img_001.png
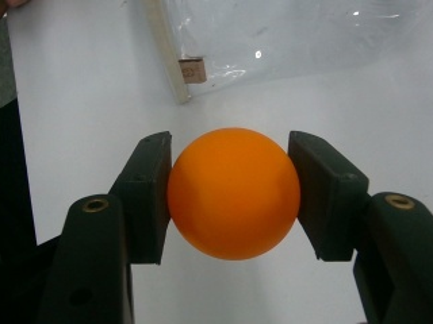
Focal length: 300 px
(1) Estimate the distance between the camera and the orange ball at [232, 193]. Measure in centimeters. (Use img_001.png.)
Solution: About 8.7 centimeters.
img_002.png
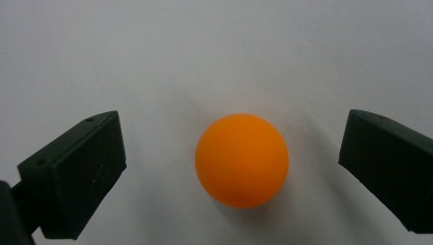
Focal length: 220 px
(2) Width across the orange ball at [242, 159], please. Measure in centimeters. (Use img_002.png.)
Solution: About 3.9 centimeters.
